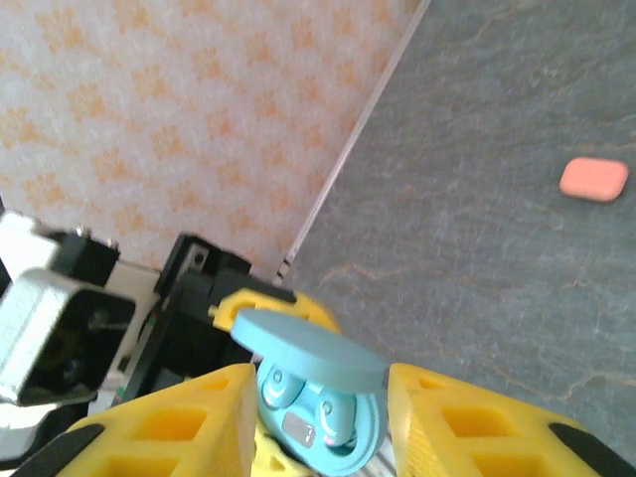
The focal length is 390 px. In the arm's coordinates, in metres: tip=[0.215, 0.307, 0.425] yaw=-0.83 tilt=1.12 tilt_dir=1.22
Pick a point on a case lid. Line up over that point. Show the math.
Case lid: at (308, 348)
Where the gripper would land: (623, 418)
Gap right in the picture ≈ -0.021 m
Gap up in the picture ≈ 0.013 m
Picture right, in the arm's axes = (cos(yaw), sin(yaw)) = (cos(-0.83), sin(-0.83)) = (0.675, -0.738)
Picture up, in the arm's axes = (-sin(yaw), cos(yaw)) = (0.738, 0.675)
Move = gap right × picture right + gap up × picture up = -0.021 × (0.675, -0.738) + 0.013 × (0.738, 0.675) = (-0.005, 0.024) m
Goal = tip + move = (0.215, 0.307) + (-0.005, 0.024) = (0.210, 0.331) m
Distance to move = √((-0.005)² + 0.024²) = 0.025 m
Lined up before the move (within 0.02 m)? 0.025 ≥ 0.02, so no
